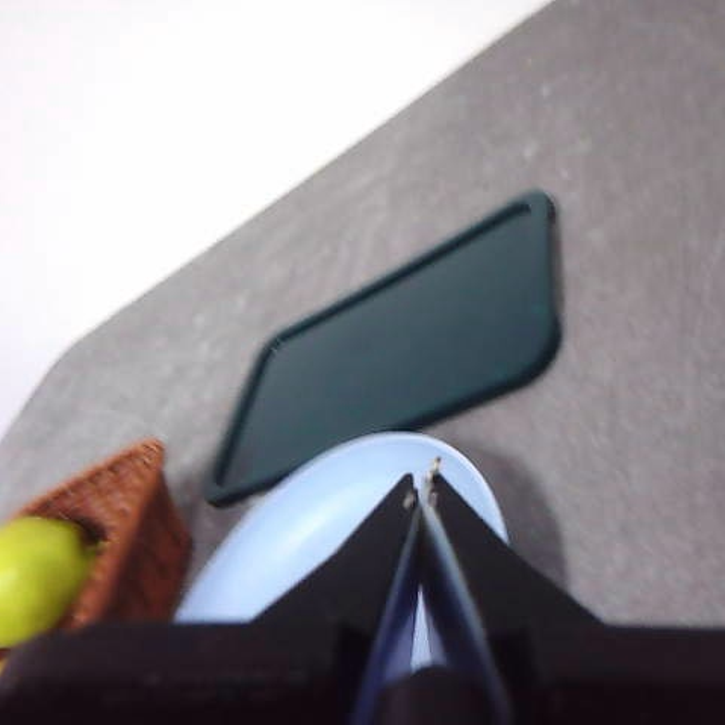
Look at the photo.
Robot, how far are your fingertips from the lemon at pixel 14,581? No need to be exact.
39 centimeters
